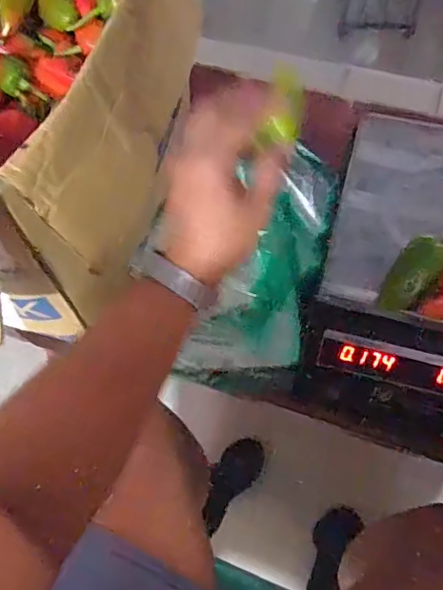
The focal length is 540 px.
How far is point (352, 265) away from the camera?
0.52m

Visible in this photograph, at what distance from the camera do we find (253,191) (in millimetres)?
359

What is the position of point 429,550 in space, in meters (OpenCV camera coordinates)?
(0.172, 0.212, 0.450)

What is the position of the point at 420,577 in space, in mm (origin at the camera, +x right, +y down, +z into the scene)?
(163, 231, 442)

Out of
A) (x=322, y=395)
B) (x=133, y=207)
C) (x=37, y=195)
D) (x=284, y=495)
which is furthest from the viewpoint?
(x=284, y=495)

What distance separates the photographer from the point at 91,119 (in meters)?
0.40

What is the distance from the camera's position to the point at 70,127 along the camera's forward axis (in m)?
0.38

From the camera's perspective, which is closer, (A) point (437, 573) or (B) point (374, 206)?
(A) point (437, 573)

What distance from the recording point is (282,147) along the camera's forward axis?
0.38 meters

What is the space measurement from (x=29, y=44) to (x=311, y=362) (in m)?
0.44

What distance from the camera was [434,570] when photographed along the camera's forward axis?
441mm

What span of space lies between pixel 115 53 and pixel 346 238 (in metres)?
0.27

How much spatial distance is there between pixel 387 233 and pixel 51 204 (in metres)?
0.32

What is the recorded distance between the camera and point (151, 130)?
0.46 m

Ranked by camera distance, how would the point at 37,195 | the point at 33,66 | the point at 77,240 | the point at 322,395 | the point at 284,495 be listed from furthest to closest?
the point at 284,495 > the point at 322,395 > the point at 33,66 > the point at 77,240 > the point at 37,195

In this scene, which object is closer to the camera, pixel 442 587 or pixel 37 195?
pixel 37 195

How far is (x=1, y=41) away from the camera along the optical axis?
533 millimetres

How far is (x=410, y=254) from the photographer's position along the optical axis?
1.598 feet

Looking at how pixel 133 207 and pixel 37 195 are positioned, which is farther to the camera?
pixel 133 207

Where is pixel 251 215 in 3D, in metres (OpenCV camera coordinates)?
(0.021, -0.054, 0.362)

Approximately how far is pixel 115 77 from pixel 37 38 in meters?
0.20

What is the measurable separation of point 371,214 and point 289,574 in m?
0.66

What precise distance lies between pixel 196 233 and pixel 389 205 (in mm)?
260
